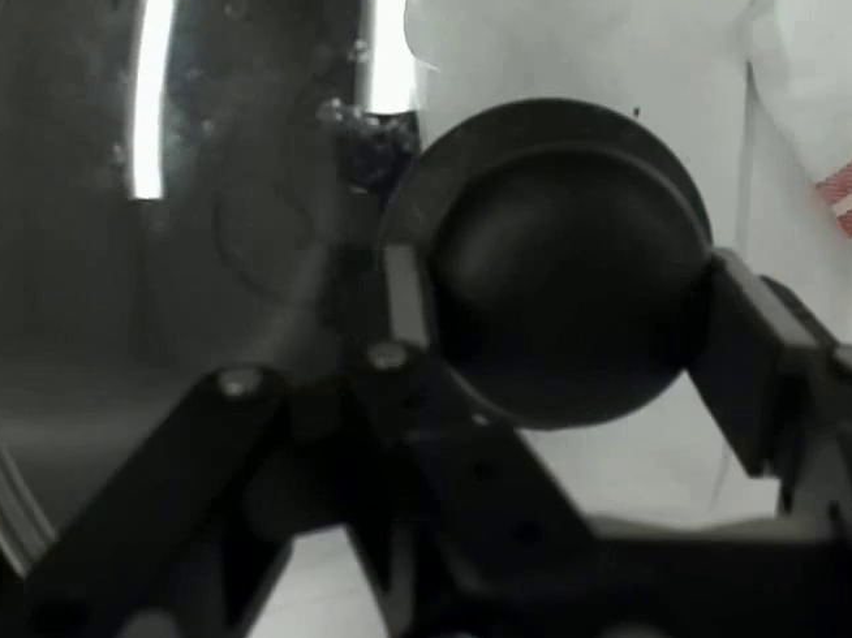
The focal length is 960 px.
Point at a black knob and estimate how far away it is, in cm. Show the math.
Location: (559, 242)
Edge pixels: (495, 107), (630, 412)
Size in pixels = √((630 - 495)² + (412 - 107)²) = 334 px
True size ≈ 5.7 cm
Depth = focal length × true size / size in pixels = 960 × 5.7 / 334 = 16.4 cm
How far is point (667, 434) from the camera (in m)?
0.358
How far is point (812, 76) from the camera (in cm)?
34.4
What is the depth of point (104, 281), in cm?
20.9
